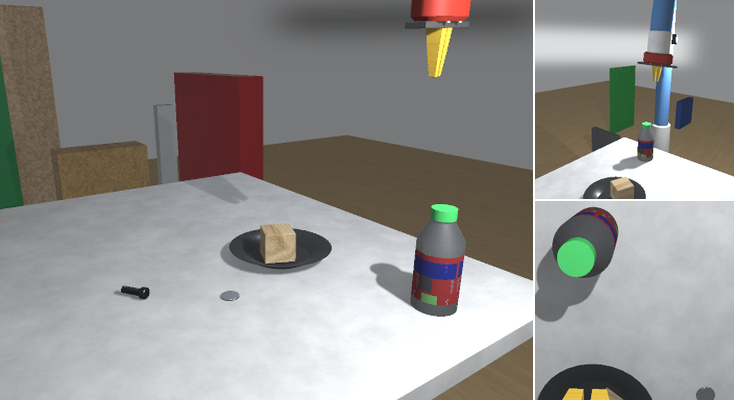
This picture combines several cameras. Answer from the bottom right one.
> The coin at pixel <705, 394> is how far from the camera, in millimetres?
468 millimetres
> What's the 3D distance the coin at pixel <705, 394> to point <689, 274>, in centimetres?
16.8 centimetres
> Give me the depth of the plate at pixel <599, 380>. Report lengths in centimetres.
45.7 centimetres
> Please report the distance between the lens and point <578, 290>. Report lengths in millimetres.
418 millimetres
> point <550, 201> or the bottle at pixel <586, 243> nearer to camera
the bottle at pixel <586, 243>
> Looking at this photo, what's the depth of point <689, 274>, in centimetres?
41.1 centimetres
